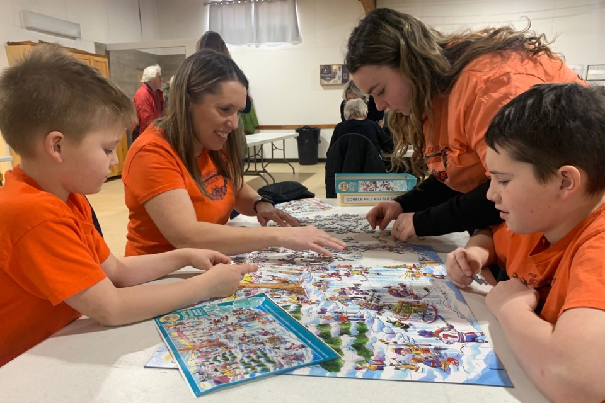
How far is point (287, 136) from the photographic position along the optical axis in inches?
227

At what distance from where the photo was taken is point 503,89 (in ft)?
3.20

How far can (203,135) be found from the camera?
1.39 metres

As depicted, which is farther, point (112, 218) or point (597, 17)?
point (597, 17)

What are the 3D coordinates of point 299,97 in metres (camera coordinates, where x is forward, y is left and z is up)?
(7.61, 0.05, 1.88)

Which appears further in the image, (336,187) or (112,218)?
(112,218)

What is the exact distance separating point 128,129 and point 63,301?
396mm

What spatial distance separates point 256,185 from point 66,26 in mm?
3344

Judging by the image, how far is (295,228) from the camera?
1.18 meters

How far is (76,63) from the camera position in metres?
0.84

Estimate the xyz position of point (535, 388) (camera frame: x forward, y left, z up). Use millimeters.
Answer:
(613, -338, -271)

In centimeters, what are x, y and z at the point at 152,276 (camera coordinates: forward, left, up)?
(104, 37, -18)

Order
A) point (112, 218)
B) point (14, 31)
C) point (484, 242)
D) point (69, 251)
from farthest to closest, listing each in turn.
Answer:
point (14, 31) > point (112, 218) > point (484, 242) > point (69, 251)

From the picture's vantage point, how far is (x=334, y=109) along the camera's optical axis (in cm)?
749

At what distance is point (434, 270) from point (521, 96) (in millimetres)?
476

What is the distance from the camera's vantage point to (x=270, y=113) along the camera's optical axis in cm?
779

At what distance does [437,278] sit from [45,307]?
856mm

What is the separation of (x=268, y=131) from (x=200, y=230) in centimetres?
662

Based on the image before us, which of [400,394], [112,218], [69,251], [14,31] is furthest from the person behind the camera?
[14,31]

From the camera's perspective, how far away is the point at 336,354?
27.2 inches

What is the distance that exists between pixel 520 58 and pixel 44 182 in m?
1.11

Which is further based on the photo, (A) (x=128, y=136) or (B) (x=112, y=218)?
(A) (x=128, y=136)

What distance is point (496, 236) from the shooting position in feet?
3.45
